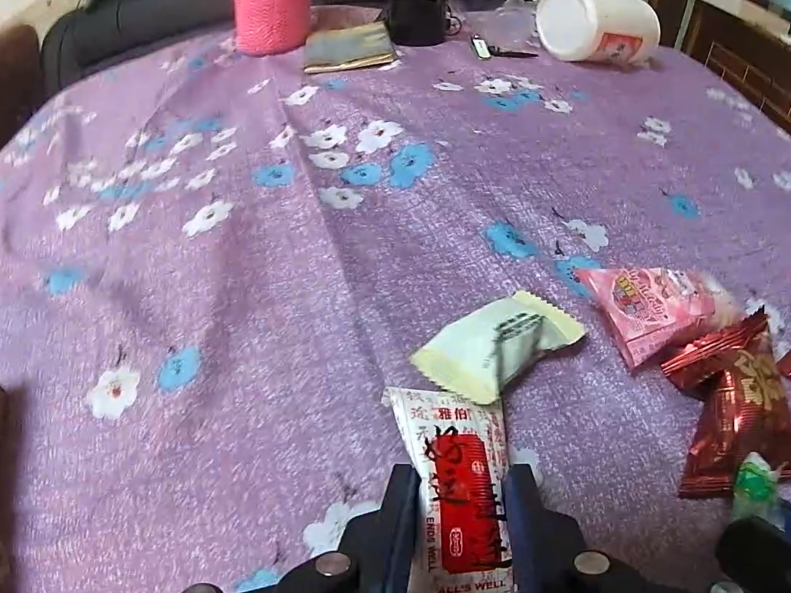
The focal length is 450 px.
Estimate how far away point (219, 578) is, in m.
0.107
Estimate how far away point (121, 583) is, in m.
0.098
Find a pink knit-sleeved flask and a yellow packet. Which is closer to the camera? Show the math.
Pink knit-sleeved flask: pixel (269, 30), depth: about 31.8 cm
Yellow packet: pixel (475, 355), depth: about 14.1 cm
Comparison: 14.1 < 31.8
Closer to the camera: yellow packet
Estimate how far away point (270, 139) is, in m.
0.228
